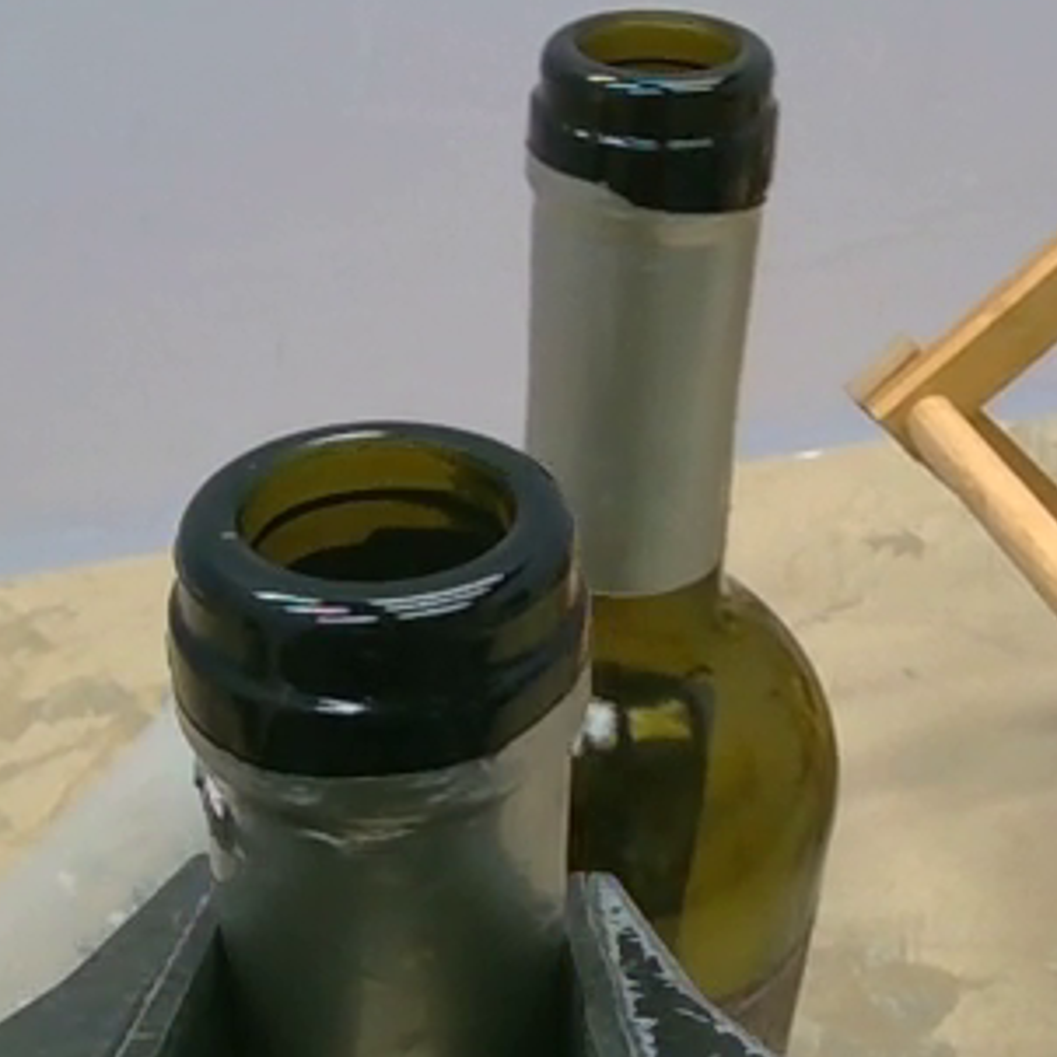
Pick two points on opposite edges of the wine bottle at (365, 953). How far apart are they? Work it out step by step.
Physical size ≈ 2.6 cm
Edge pixels: (222, 953), (565, 953)
Size in pixels = 565 − 222 = 343 px
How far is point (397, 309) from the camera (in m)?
0.565
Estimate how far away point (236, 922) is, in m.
0.112
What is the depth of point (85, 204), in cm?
51.1
